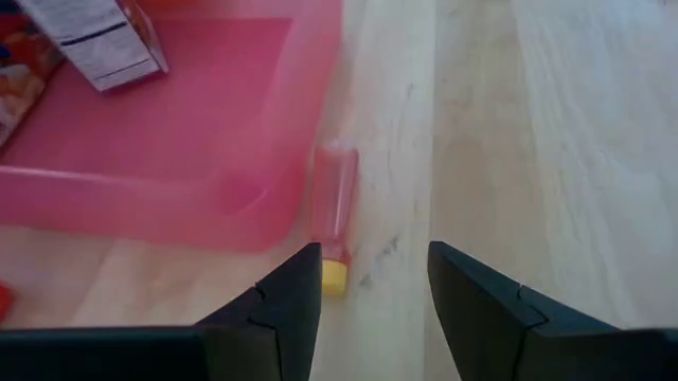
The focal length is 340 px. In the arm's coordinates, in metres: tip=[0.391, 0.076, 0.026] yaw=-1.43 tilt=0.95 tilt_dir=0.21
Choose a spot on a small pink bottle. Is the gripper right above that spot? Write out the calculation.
Small pink bottle: at (335, 212)
Going straight down, the gripper lands at: (375, 287)
Gap right in the picture ≈ -0.016 m
Gap up in the picture ≈ 0.033 m
Picture right, in the arm's axes = (cos(yaw), sin(yaw)) = (cos(-1.43), sin(-1.43)) = (0.140, -0.990)
Picture up, in the arm's axes = (-sin(yaw), cos(yaw)) = (0.990, 0.140)
Move = gap right × picture right + gap up × picture up = -0.016 × (0.140, -0.990) + 0.033 × (0.990, 0.140) = (0.030, 0.020) m
New position = tip + move = (0.391, 0.076) + (0.030, 0.020) = (0.421, 0.096) m
Length of the move = √(0.030² + 0.020²) = 0.036 m
Lined up (within 0.02 m)? 0.036 ≥ 0.02, so no
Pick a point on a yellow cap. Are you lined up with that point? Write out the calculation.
Yellow cap: at (335, 277)
Going straight down, the gripper lands at: (375, 287)
Gap right in the picture ≈ -0.016 m
Gap up in the picture ≈ 0.002 m
Picture right, in the arm's axes = (cos(yaw), sin(yaw)) = (cos(-1.43), sin(-1.43)) = (0.140, -0.990)
Picture up, in the arm's axes = (-sin(yaw), cos(yaw)) = (0.990, 0.140)
Move = gap right × picture right + gap up × picture up = -0.016 × (0.140, -0.990) + 0.002 × (0.990, 0.140) = (0.000, 0.016) m
New position = tip + move = (0.391, 0.076) + (0.000, 0.016) = (0.391, 0.092) m
Length of the move = √(0.000² + 0.016²) = 0.016 m
Lined up (within 0.02 m)? 0.016 < 0.02, so yes
